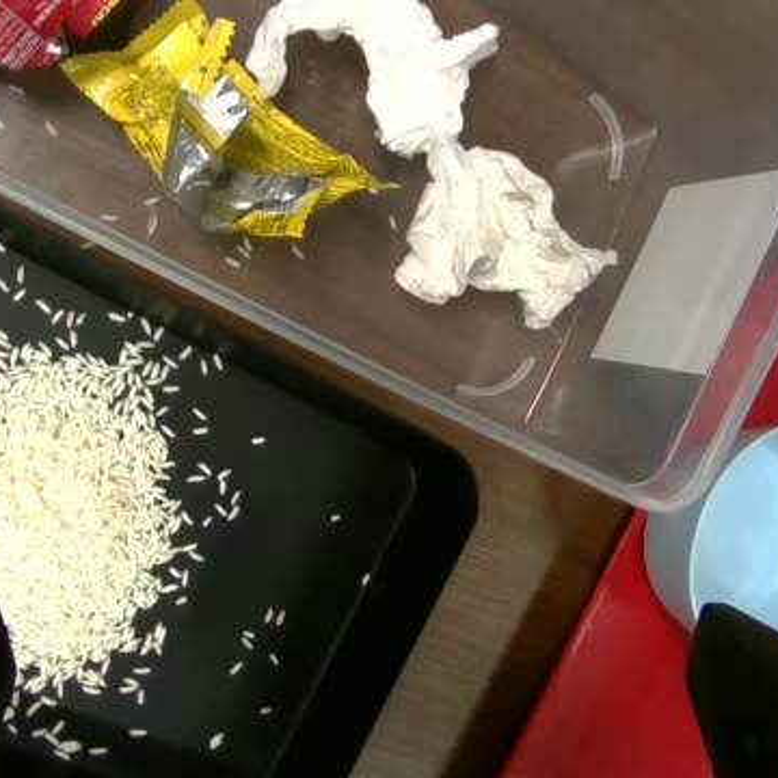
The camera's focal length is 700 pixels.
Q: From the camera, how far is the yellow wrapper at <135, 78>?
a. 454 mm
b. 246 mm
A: b
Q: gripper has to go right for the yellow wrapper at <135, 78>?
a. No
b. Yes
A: a
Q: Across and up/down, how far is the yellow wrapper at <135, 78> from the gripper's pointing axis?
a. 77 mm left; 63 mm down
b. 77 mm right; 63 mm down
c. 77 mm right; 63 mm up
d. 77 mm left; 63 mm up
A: d
